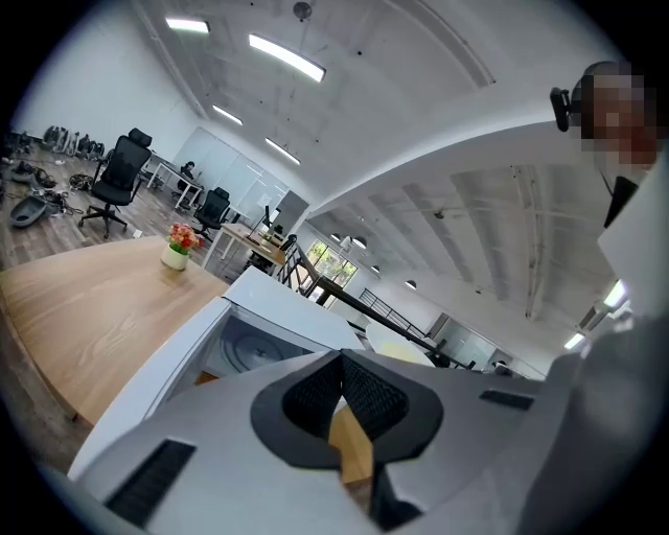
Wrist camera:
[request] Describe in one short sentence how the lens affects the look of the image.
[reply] The wide fisheye lens bends straight lines and leaves the corners dark.
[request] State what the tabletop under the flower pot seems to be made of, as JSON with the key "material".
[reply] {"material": "wood or wood laminate"}
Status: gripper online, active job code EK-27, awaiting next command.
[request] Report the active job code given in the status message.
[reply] EK-27
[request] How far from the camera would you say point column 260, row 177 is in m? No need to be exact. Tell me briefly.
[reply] Maybe 4.3 m.
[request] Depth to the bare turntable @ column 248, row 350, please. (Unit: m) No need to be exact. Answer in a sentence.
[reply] The camera is 0.4 m from the bare turntable @ column 248, row 350.
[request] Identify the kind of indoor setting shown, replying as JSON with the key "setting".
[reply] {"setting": "office or workspace"}
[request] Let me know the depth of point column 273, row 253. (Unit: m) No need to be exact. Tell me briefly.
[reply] 2.2 m from the camera.
